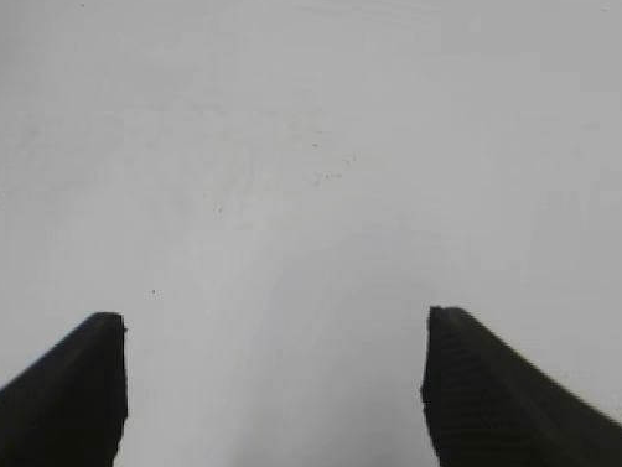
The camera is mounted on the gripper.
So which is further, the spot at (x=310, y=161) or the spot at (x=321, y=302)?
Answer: Farther: the spot at (x=310, y=161)
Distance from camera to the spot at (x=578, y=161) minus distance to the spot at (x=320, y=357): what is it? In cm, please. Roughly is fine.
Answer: That's about 12 cm.
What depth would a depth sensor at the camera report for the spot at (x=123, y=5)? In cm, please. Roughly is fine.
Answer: 56 cm.
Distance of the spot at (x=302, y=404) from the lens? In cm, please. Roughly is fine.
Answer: 35 cm from the camera.
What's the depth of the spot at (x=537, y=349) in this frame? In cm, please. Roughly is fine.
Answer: Somewhere near 38 cm.
